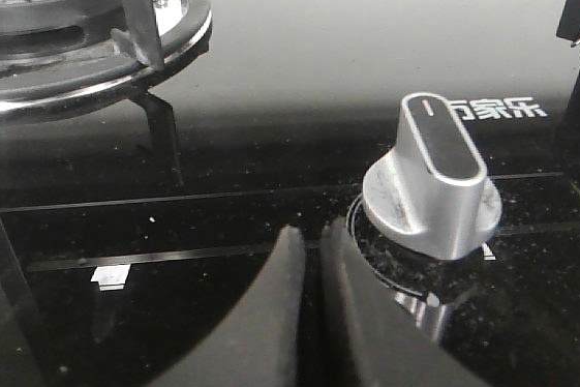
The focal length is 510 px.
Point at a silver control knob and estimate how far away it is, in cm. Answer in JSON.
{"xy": [434, 179], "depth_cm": 13.9}
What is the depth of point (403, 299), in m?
0.151
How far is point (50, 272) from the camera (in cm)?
16.1
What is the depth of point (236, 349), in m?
0.068
